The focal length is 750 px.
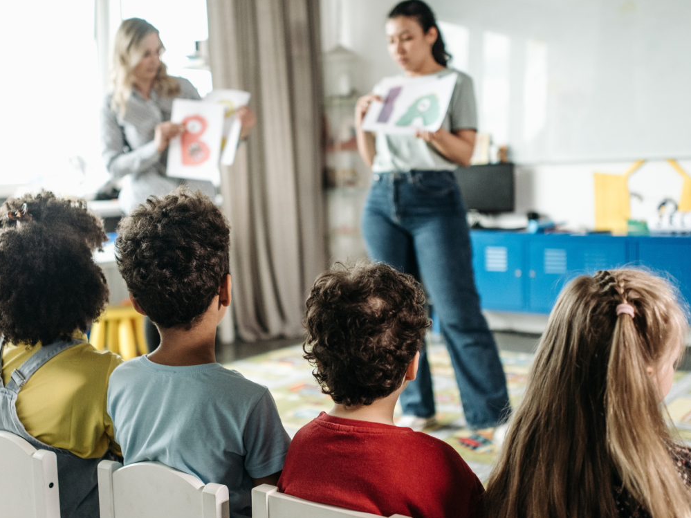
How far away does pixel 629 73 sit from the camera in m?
4.10

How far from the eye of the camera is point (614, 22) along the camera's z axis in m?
4.12

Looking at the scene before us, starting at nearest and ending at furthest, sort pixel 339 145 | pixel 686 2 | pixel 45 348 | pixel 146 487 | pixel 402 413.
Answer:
pixel 146 487, pixel 45 348, pixel 402 413, pixel 686 2, pixel 339 145

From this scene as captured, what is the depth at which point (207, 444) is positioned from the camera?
1029mm

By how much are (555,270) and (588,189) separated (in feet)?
1.80

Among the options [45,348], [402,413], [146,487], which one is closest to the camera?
[146,487]

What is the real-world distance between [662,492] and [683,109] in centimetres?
363

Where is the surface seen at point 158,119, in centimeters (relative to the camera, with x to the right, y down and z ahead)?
(-68, -51, 270)

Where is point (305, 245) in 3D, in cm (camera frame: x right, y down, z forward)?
(-24, -8, 455)

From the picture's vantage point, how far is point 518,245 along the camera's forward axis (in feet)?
13.8

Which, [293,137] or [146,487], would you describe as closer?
[146,487]

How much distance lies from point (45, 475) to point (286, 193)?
11.5 ft

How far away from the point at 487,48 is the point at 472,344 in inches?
105

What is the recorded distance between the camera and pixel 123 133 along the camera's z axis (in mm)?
2699

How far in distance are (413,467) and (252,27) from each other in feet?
12.3

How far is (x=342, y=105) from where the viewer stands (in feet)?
15.8

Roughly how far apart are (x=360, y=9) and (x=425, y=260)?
296 cm

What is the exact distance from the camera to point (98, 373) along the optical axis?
4.01 feet

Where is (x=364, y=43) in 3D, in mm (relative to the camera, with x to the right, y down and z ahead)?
(124, -1392, 4855)

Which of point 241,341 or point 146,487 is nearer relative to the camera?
point 146,487

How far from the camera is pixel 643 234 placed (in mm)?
3870

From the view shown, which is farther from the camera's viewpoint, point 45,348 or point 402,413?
point 402,413

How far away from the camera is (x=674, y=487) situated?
2.70 feet
